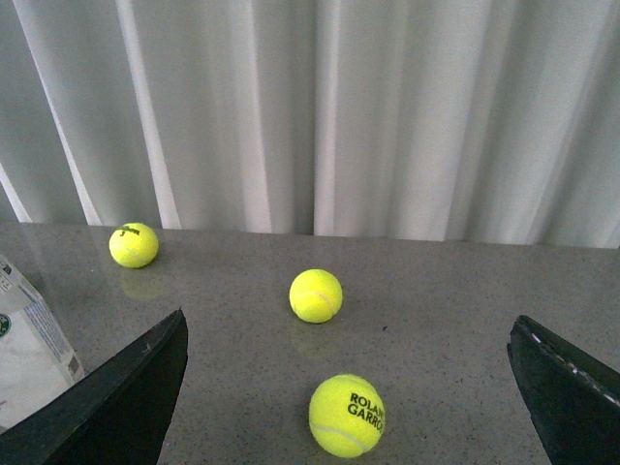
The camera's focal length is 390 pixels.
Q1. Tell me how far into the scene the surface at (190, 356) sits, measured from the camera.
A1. 44.9 cm

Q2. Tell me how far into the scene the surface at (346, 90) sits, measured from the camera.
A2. 55.9 cm

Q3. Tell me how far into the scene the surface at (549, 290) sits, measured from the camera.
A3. 56.9 cm

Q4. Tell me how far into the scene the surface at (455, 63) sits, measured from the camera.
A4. 53.4 cm

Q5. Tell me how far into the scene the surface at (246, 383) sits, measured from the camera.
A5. 41.7 cm

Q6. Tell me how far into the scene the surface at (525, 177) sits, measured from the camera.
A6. 62.9 cm

